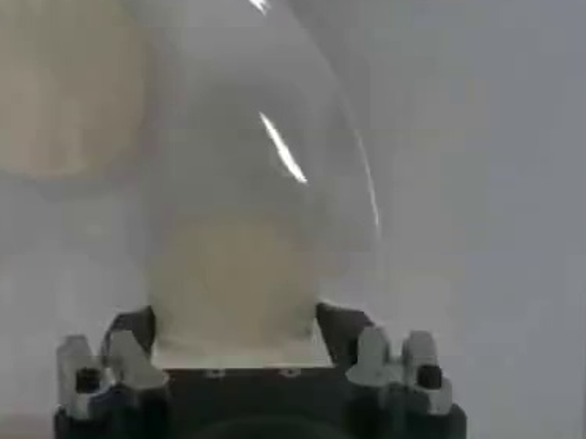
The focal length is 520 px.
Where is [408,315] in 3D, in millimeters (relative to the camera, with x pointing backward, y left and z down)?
(-281, -58, 49)

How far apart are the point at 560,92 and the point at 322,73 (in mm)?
160

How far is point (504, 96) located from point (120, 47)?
8.12 inches

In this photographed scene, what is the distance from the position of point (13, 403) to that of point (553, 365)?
297 mm

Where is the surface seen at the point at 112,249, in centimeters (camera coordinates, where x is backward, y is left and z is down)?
(-21.6, 7.7, 1.3)

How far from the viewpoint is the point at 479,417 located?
31.5cm

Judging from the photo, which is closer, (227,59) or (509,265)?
(227,59)

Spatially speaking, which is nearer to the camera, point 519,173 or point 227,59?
point 227,59

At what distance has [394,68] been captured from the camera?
0.26 meters

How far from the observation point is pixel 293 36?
8.59 inches

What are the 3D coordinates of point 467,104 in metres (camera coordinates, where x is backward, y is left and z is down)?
(-0.286, -0.090, -0.060)

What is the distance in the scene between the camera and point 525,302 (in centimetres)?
31.9

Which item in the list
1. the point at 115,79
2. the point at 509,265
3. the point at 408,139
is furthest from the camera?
the point at 509,265

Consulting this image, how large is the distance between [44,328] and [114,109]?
0.311 feet

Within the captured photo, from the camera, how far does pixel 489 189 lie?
299mm

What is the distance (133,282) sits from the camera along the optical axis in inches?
8.71

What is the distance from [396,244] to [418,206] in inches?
0.91

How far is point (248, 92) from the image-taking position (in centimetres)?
21.8

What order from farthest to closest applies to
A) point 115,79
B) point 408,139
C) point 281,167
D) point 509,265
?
point 509,265 > point 408,139 > point 281,167 > point 115,79

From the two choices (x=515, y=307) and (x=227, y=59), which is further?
(x=515, y=307)

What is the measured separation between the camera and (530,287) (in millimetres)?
319

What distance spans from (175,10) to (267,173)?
78 mm

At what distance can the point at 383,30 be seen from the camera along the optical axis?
25.9 centimetres
